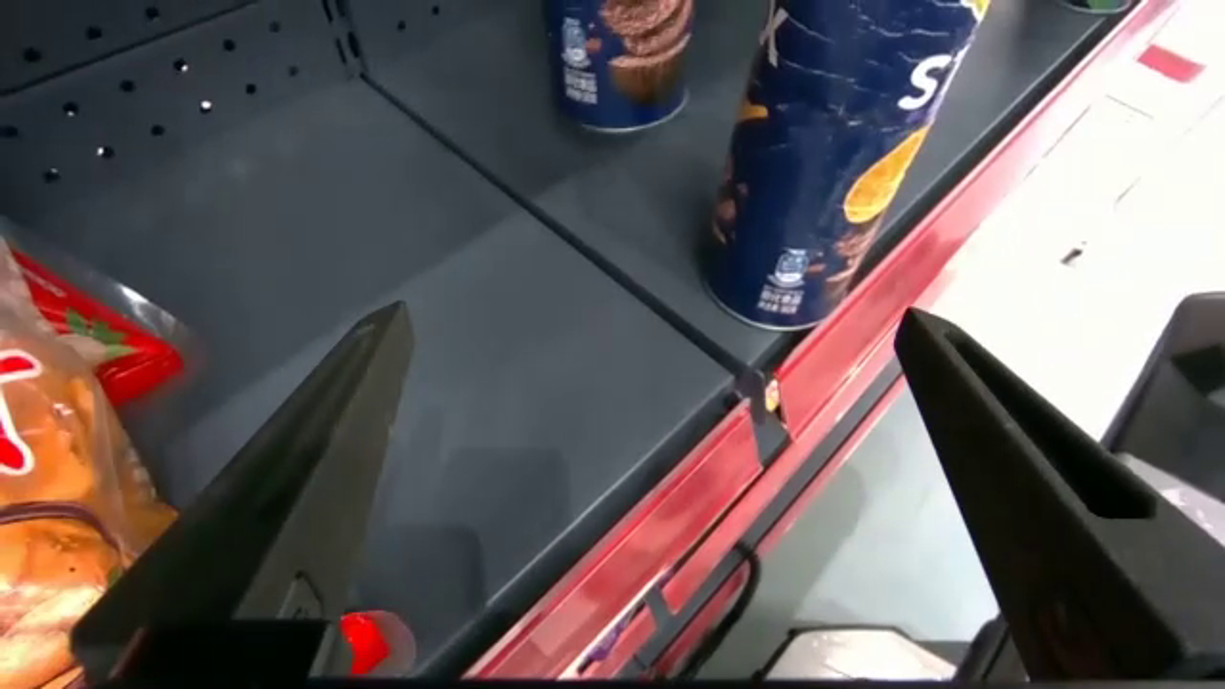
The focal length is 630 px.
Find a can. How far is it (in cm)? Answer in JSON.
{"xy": [856, 60], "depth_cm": 18.4}
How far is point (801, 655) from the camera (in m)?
0.87
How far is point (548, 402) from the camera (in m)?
0.25
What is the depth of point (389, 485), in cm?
22.6
